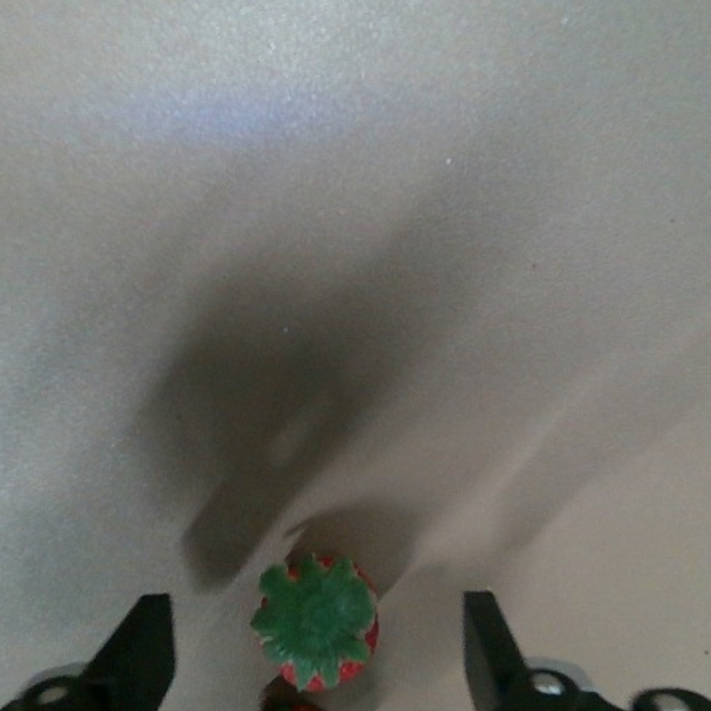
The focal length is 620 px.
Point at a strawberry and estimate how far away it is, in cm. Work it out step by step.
Position in the image: (314, 623)
Opposite edges: (293, 564), (347, 680)
Span in the image = √((347 - 293)² + (680 - 564)²) = 128 px
Real span ≈ 3.0 cm
Depth = focal length × real span / span in the image = 620 × 3.0 / 128 = 14.5 cm
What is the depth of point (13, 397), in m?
0.136
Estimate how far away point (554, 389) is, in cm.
15.4
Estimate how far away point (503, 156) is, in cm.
13.1
